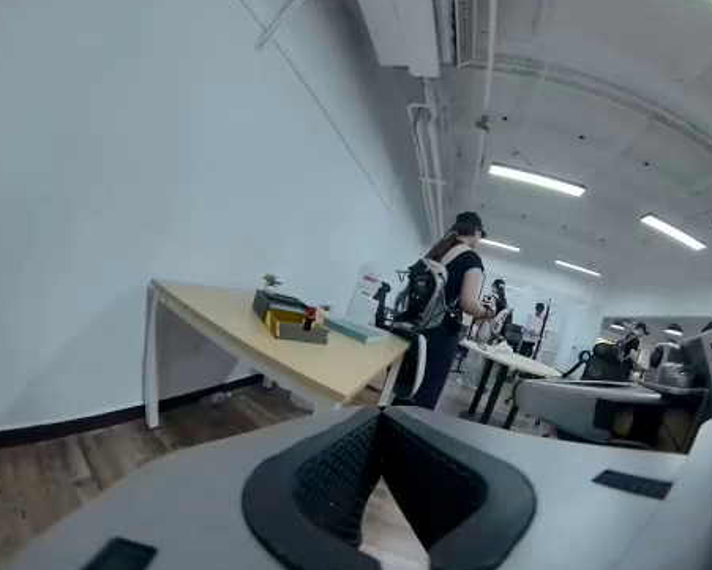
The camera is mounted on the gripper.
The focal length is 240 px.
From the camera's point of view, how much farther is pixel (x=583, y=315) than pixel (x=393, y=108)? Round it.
1.6 metres
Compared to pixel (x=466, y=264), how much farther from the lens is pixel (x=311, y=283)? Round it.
0.9 metres
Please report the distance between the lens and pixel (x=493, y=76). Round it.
2.0 metres
